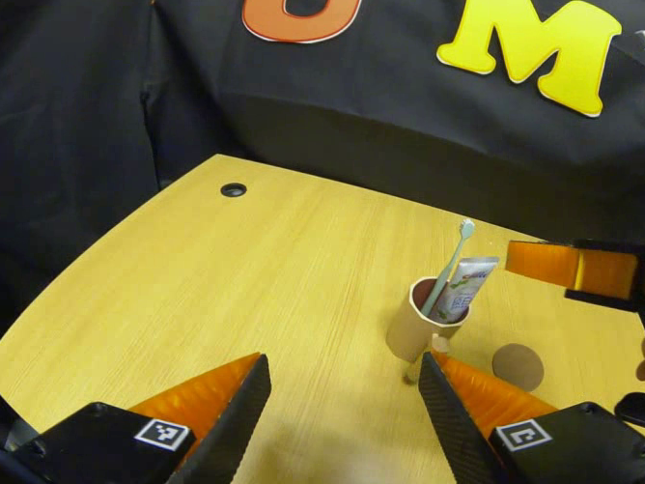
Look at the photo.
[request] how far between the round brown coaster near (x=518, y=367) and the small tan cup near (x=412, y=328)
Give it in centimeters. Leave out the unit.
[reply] 18.9
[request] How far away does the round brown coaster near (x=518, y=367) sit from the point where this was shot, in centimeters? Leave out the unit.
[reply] 31.9
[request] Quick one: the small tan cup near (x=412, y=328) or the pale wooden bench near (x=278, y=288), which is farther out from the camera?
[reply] pale wooden bench
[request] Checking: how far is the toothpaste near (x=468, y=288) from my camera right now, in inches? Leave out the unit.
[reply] 10.0
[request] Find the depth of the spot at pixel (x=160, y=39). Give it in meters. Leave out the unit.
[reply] 0.483
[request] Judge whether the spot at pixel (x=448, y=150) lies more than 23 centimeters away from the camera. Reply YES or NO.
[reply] YES
